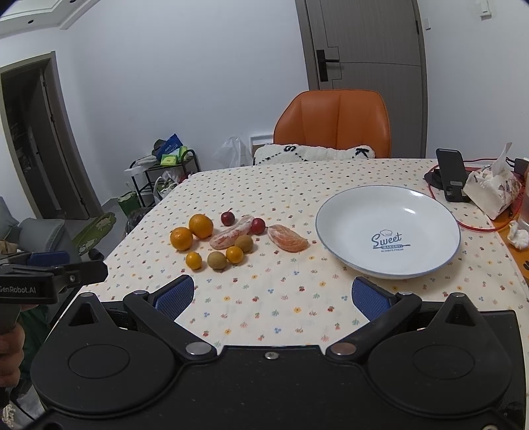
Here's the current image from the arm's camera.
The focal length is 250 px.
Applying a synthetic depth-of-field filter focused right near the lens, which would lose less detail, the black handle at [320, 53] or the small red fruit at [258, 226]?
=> the small red fruit
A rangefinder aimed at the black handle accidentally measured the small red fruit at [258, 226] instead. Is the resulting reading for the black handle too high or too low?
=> too low
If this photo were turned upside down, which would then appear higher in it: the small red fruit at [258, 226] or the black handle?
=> the small red fruit
